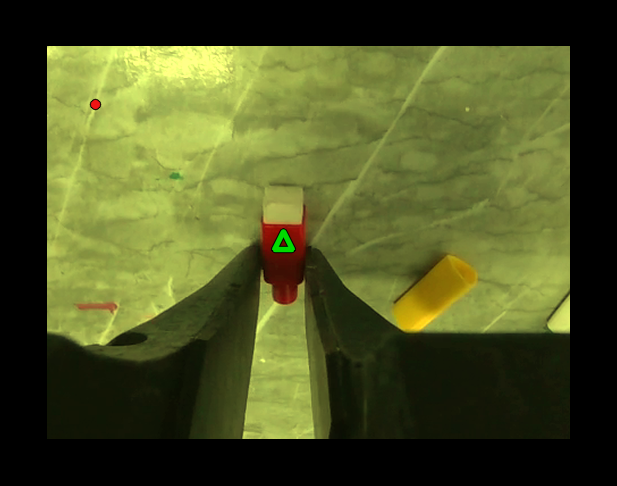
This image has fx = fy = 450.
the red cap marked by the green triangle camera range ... 13.7 cm
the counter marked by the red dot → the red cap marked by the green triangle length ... 6.6 cm
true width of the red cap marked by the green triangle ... 1.3 cm
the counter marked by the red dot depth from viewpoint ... 12.3 cm
